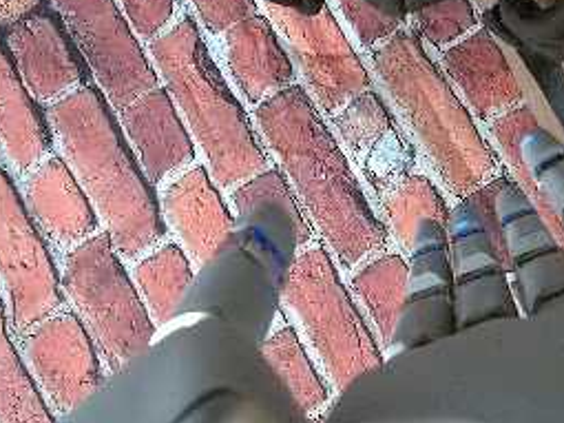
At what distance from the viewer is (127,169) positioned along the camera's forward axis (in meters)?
0.629

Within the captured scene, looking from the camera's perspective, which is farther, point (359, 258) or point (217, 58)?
point (217, 58)

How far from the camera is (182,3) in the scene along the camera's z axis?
615mm

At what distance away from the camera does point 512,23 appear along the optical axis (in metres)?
0.268

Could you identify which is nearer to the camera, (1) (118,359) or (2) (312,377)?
(2) (312,377)

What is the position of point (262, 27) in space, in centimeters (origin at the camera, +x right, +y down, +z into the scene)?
(-1.7, -19.3, 58.6)

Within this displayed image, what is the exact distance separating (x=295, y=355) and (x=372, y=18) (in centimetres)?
35.3

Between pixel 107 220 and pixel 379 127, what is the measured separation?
323 millimetres

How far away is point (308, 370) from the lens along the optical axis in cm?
55.0

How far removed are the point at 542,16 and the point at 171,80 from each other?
0.472 metres

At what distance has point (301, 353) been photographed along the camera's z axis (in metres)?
0.553

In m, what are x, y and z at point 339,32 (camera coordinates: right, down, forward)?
(0.068, -0.186, 0.555)

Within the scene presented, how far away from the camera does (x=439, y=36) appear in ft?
1.700

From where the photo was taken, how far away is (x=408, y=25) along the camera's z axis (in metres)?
0.531

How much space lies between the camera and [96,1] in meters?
0.649

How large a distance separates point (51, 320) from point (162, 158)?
0.205m

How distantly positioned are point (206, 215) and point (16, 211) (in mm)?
225

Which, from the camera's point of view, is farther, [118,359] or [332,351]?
[118,359]

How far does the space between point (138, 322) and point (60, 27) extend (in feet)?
1.072

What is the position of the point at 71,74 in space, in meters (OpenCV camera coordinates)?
(-0.228, -0.147, 0.657)

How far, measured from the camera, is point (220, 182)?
0.589 m
